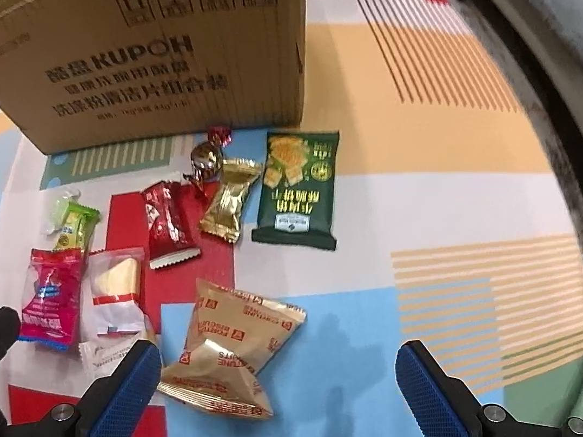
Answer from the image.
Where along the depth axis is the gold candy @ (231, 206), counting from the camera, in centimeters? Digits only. 21.8
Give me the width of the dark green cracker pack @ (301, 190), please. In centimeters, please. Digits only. 4.8
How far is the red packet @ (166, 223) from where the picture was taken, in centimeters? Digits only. 20.5
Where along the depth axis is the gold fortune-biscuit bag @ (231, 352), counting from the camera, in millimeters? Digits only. 156
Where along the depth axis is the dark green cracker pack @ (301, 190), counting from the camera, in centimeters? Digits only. 21.5
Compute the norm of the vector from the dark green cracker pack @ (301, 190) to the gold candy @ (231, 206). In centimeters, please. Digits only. 4.7
